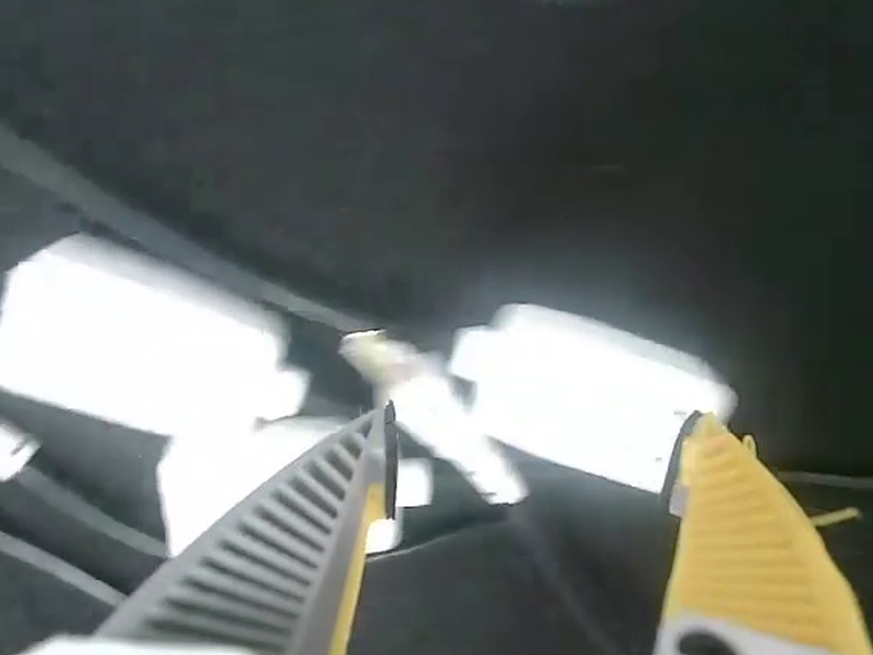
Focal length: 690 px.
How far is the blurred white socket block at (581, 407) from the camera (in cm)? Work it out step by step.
Physical size ≈ 3.4 cm
Opposite edges: (561, 464), (611, 327)
Size in the image = √((611 − 561)² + (464 − 327)²) = 146 px
Depth = focal length × physical size ÷ size in the image = 690 × 3.4 ÷ 146 = 16.1 cm
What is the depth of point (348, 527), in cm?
10.1
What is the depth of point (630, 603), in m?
0.179
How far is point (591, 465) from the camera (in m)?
0.158
